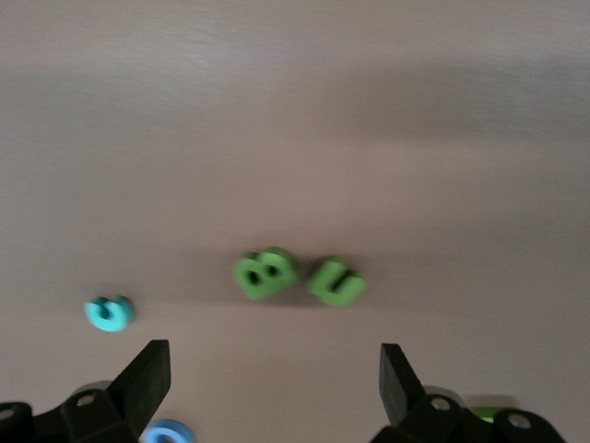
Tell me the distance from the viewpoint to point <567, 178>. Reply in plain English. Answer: I'd say 171 millimeters.
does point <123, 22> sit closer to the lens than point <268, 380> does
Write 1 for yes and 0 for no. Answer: 1
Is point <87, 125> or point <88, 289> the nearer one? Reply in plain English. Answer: I'd say point <87, 125>.
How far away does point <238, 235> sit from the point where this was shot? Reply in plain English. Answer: Maybe 201 millimeters.
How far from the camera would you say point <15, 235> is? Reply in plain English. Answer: 216 millimeters from the camera.
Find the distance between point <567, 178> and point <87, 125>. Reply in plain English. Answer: Roughly 244 millimeters.
